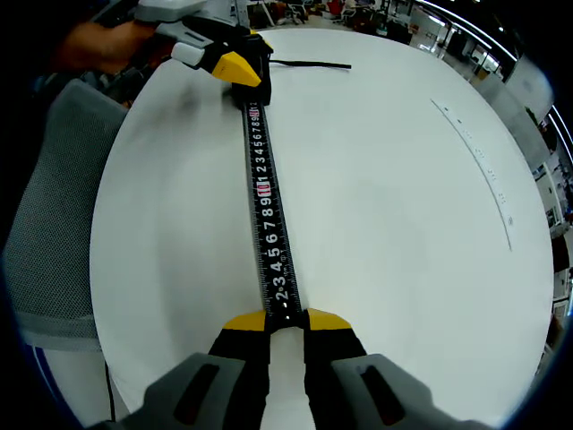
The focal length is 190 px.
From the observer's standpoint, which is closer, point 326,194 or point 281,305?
point 281,305

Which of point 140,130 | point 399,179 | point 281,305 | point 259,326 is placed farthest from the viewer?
point 140,130

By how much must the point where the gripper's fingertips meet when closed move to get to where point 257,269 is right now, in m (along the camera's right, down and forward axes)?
(-0.027, -0.026, 0.009)

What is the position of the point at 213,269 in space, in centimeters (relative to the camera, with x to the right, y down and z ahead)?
(-5.8, 3.7, 13.4)

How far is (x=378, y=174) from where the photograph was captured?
0.526 feet

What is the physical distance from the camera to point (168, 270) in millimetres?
133

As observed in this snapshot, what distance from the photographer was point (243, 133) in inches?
6.73

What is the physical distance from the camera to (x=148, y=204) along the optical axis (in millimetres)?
154

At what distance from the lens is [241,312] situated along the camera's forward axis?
0.406 ft

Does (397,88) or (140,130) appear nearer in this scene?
(140,130)

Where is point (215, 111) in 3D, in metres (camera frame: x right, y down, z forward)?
(-0.092, -0.137, 0.195)

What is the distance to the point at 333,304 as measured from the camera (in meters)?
0.125

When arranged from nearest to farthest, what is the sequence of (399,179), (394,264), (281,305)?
(281,305)
(394,264)
(399,179)

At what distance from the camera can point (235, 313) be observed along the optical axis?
4.86 inches

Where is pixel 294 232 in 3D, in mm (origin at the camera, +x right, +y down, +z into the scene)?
(4, 9, 143)

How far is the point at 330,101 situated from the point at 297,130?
0.236 ft

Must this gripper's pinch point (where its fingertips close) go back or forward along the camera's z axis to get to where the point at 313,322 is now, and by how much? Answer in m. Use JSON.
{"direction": "back", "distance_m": 0.039}

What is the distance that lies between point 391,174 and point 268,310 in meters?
0.160

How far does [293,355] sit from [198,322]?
0.077m

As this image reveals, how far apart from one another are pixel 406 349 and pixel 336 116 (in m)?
0.244

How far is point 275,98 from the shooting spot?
7.85 inches

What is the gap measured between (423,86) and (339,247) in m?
0.400

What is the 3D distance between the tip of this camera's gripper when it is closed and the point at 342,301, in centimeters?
3.5

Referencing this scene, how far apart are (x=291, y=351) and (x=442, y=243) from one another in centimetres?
16.6

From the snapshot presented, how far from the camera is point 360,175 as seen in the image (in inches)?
6.30

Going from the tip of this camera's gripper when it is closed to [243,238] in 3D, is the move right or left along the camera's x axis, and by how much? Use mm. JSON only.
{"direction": "left", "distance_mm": 39}

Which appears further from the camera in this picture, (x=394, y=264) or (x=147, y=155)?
(x=147, y=155)
